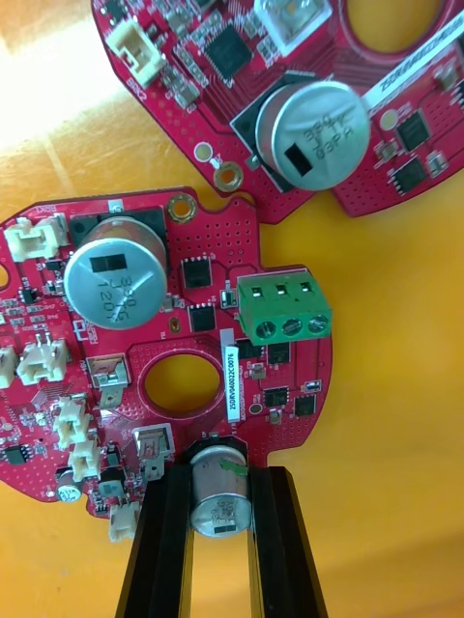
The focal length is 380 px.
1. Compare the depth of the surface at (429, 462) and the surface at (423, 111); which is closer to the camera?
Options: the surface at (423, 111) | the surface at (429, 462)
the surface at (423, 111)
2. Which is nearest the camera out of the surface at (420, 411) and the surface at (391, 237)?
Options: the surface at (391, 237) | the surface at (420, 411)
the surface at (391, 237)
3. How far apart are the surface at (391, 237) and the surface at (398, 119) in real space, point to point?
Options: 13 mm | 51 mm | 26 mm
26 mm
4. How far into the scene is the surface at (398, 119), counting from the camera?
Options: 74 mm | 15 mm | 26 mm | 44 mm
74 mm
